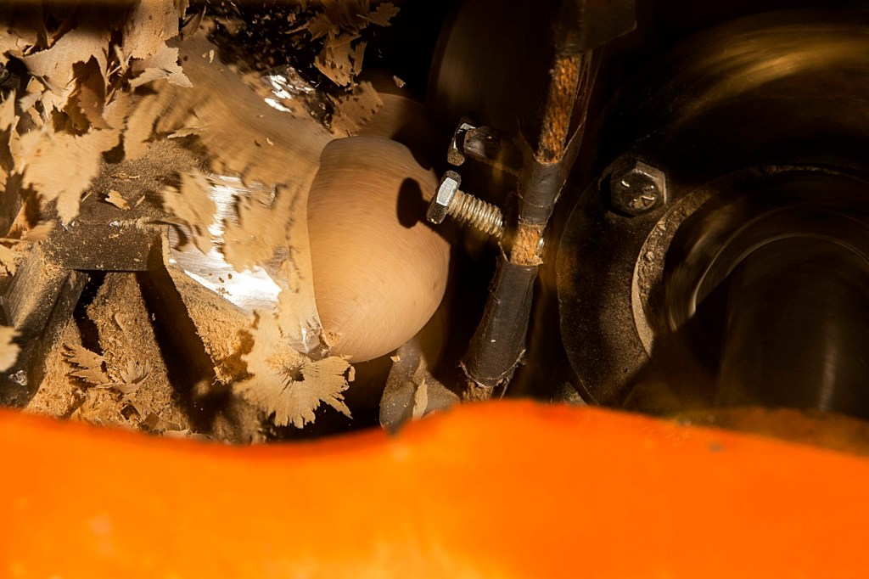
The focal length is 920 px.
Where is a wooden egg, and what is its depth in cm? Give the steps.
Pixel: (373, 246)
Opposite edges: (367, 137), (378, 356)
Size in pixels = √((378 - 367)² + (356 - 137)²) = 219 px
Actual size ≈ 7.1 cm
Depth = focal length · actual size / size in pixels = 920 · 7.1 / 219 = 29.8 cm
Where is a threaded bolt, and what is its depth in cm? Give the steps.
Pixel: (464, 208)
Opposite edges: (437, 193), (503, 228)
Size in pixels = √((503 - 437)² + (228 - 193)²) = 75 px
Actual size ≈ 2.3 cm
Depth = focal length · actual size / size in pixels = 920 · 2.3 / 75 = 28.2 cm
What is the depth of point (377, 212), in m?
0.30
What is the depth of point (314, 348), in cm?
28.8
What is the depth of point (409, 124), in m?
0.35
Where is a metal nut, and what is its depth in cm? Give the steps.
Pixel: (637, 188)
Opposite edges: (609, 193), (665, 183)
Size in pixels = √((665 - 609)² + (193 - 183)²) = 57 px
Actual size ≈ 1.6 cm
Depth = focal length · actual size / size in pixels = 920 · 1.6 / 57 = 25.8 cm
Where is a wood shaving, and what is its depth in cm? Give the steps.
Pixel: (290, 378)
Opposite edges: (249, 352), (350, 417)
Size in pixels = √((350 - 249)² + (417 - 352)²) = 120 px
Actual size ≈ 3.7 cm
Depth = focal length · actual size / size in pixels = 920 · 3.7 / 120 = 28.4 cm
